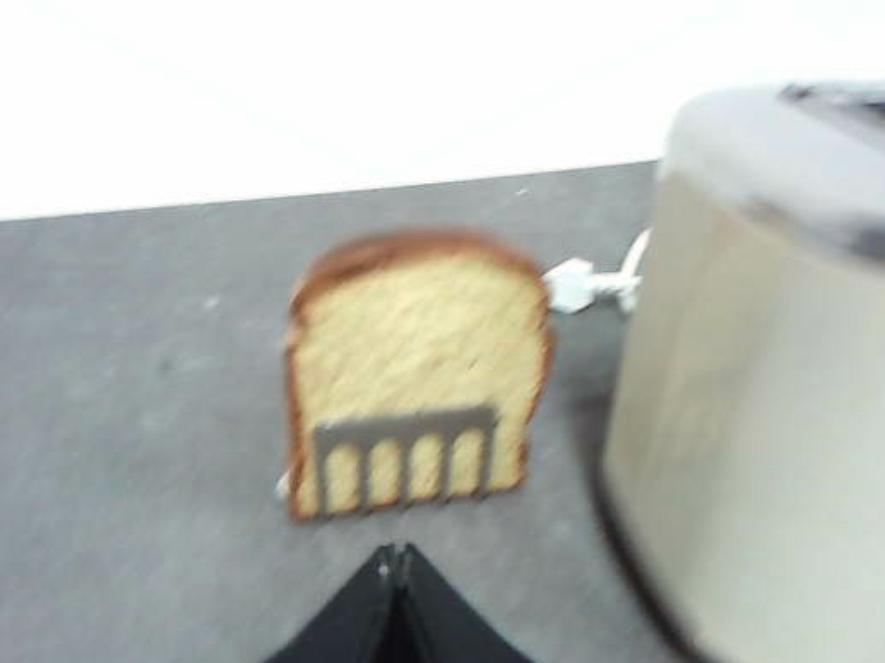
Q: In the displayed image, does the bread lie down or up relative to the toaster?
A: Up
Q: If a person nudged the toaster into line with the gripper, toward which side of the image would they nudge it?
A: Left
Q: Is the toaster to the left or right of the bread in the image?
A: Right
